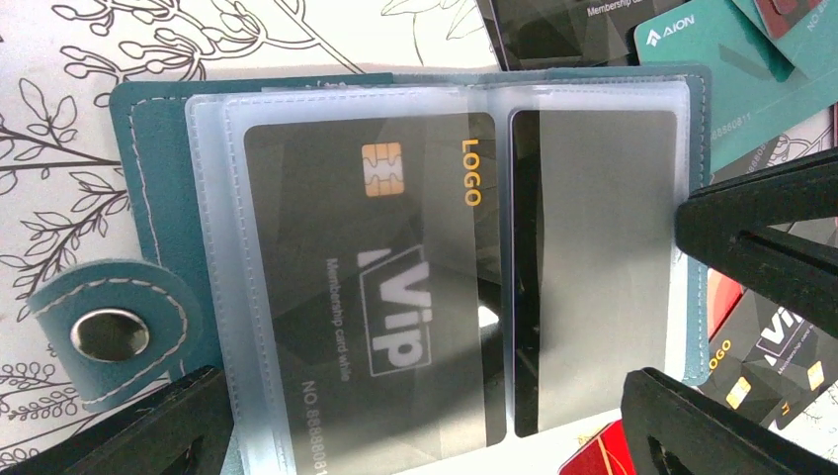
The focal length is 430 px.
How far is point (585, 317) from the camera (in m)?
0.11
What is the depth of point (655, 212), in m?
0.12
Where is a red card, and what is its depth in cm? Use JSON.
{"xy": [595, 454], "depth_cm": 14.5}
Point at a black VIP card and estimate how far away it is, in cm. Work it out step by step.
Position in the image: (374, 187)
Opposite edges: (270, 303), (499, 288)
Size in the image = sqrt((499 - 270)^2 + (303 - 288)^2) = 229 px
True size: about 5.2 cm
Distance = focal length * true size / size in the image = 430 * 5.2 / 229 = 9.8 cm
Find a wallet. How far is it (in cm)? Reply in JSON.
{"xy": [236, 299], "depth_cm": 8.8}
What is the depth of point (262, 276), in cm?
8.8
